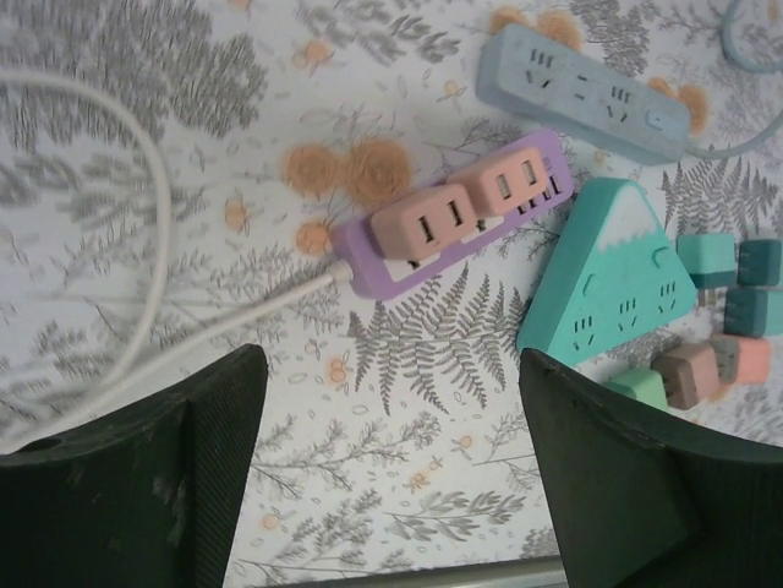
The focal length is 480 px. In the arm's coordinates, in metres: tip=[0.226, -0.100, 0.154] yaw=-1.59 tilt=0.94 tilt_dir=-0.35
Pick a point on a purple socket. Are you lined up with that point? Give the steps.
Purple socket: pixel (382, 278)
Spot straight below the gripper: (293, 326)
Offset right in the picture ≈ 0.042 m
Offset up in the picture ≈ 0.028 m
Picture right, in the arm's axes = (cos(yaw), sin(yaw)) = (cos(-1.59), sin(-1.59)) = (-0.019, -1.000)
Picture up, in the arm's axes = (-sin(yaw), cos(yaw)) = (1.000, -0.019)
Move = offset right × picture right + offset up × picture up = 0.042 × (-0.019, -1.000) + 0.028 × (1.000, -0.019) = (0.027, -0.043) m
Goal = tip + move = (0.226, -0.100) + (0.027, -0.043) = (0.253, -0.143) m
Length of the move = √(0.027² + (-0.043)²) = 0.051 m
Lined up (within 0.02 m)? 0.051 ≥ 0.02, so no
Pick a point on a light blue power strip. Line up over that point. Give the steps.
Light blue power strip: pixel (616, 282)
Spot straight below the gripper: (293, 326)
Offset right in the picture ≈ 0.211 m
Offset up in the picture ≈ 0.027 m
Picture right, in the arm's axes = (cos(yaw), sin(yaw)) = (cos(-1.59), sin(-1.59)) = (-0.019, -1.000)
Picture up, in the arm's axes = (-sin(yaw), cos(yaw)) = (1.000, -0.019)
Move = offset right × picture right + offset up × picture up = 0.211 × (-0.019, -1.000) + 0.027 × (1.000, -0.019) = (0.023, -0.212) m
Goal = tip + move = (0.226, -0.100) + (0.023, -0.212) = (0.249, -0.312) m
Length of the move = √(0.023² + (-0.212)²) = 0.213 m
Lined up before the move (within 0.02 m)? 0.213 ≥ 0.02, so no
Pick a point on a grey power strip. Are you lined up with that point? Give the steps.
Grey power strip: pixel (534, 79)
Spot straight below the gripper: (293, 326)
Offset right in the picture ≈ 0.145 m
Offset up in the picture ≈ 0.156 m
Picture right, in the arm's axes = (cos(yaw), sin(yaw)) = (cos(-1.59), sin(-1.59)) = (-0.019, -1.000)
Picture up, in the arm's axes = (-sin(yaw), cos(yaw)) = (1.000, -0.019)
Move = offset right × picture right + offset up × picture up = 0.145 × (-0.019, -1.000) + 0.156 × (1.000, -0.019) = (0.153, -0.148) m
Goal = tip + move = (0.226, -0.100) + (0.153, -0.148) = (0.379, -0.248) m
Length of the move = √(0.153² + (-0.148)²) = 0.213 m
Lined up (within 0.02 m)? 0.213 ≥ 0.02, so no
